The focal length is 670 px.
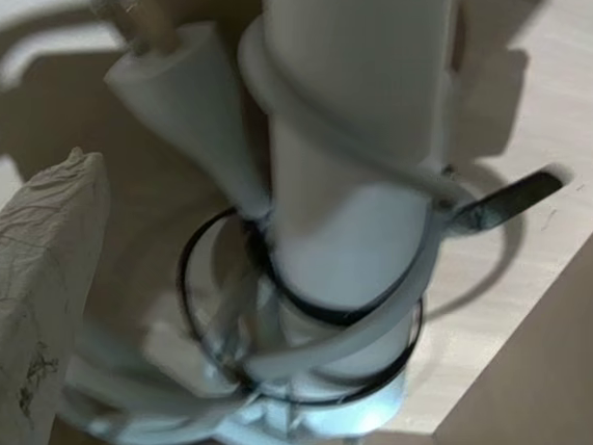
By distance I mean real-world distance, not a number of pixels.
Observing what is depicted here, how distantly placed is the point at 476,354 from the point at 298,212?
14.5 centimetres

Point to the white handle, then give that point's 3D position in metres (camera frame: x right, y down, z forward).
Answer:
(359,56), at (0.010, -0.027, 0.107)

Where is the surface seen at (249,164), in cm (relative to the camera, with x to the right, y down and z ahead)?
(-1.1, -1.3, 15.5)

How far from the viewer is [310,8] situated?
4.14 inches

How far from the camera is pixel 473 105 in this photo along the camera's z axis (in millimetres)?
185

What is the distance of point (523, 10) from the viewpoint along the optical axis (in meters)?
0.169

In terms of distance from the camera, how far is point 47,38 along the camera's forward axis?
150 mm

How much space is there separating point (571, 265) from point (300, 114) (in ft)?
0.497

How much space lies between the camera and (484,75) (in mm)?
179

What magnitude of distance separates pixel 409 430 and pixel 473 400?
0.107ft

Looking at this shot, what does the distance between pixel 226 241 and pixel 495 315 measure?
4.64 inches

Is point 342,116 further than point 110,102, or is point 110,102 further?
point 110,102

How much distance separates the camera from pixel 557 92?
0.610 ft

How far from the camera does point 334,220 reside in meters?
0.133

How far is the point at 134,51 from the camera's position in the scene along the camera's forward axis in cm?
14.6

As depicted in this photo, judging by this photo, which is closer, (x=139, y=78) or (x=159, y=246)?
(x=139, y=78)

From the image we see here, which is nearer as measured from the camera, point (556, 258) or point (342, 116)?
point (342, 116)

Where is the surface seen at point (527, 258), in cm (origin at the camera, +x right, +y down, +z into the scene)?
(7.9, 1.2, 22.7)
